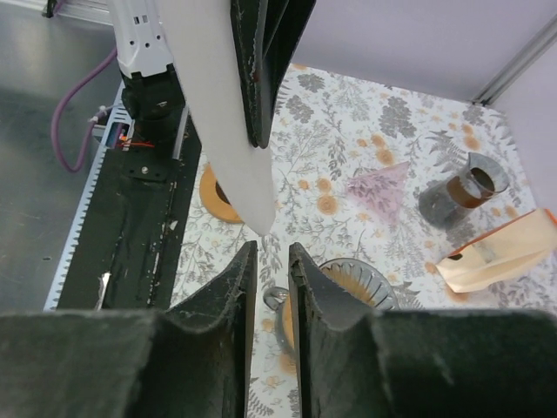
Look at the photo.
Roughly how far is the spot at (499,32) from the spot at (477,45) in the actual scene (centimetres)?
Answer:
4.4 cm
Estimate the extra distance from the camera to the spot at (291,143) compared with the spot at (64,213). (in centimetres)
Answer:
15.7 cm
Check whether the distance from the camera to the spot at (230,16) is below 7 cm. True or false?
Answer:
false
i need the depth for the spot at (265,111)
(in centimetres)
Answer:
14.2 cm
What is the depth value of the spot at (468,144) (centimetres)?
Answer:
76.3 cm
